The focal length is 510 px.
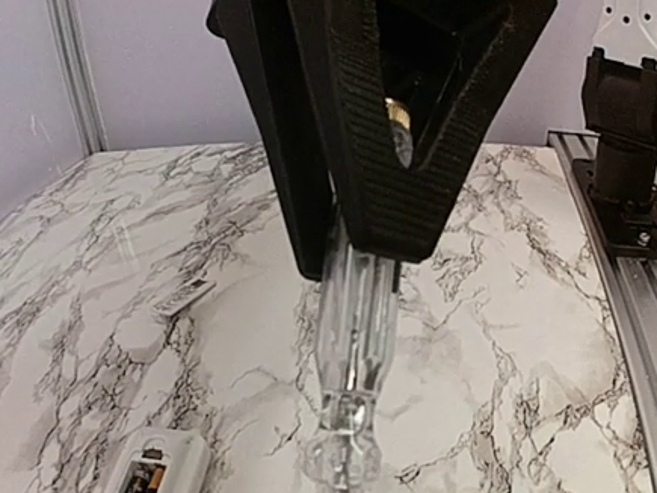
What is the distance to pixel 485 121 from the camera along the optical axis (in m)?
0.095

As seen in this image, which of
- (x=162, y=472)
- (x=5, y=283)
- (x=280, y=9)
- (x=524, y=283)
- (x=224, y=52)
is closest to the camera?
(x=280, y=9)

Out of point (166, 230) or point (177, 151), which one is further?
point (177, 151)

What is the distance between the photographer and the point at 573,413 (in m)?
0.251

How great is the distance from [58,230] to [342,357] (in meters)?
0.556

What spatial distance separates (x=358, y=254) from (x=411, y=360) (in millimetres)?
233

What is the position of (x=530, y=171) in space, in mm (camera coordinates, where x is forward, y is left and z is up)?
(534, -224, 86)

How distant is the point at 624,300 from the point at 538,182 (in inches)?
8.37

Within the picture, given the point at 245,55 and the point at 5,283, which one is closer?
the point at 245,55

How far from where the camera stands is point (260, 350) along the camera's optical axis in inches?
12.95

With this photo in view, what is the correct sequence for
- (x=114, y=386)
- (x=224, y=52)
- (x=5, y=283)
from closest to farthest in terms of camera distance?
(x=114, y=386) < (x=5, y=283) < (x=224, y=52)

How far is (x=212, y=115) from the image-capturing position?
749 millimetres

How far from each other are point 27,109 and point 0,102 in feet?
0.186

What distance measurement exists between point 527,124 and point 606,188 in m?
0.238

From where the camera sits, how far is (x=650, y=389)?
254 mm

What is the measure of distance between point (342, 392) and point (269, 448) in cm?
19.7

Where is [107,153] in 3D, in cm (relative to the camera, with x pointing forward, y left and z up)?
(76.4, 35.4, 15.3)

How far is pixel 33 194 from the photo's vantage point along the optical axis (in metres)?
0.665

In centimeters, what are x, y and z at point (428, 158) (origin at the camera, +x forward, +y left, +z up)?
(8.8, -1.7, 1.6)

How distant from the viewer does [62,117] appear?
0.752 meters

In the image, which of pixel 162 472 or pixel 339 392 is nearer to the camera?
pixel 339 392

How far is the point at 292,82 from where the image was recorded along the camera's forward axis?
10.2cm

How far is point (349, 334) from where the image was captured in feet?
0.280
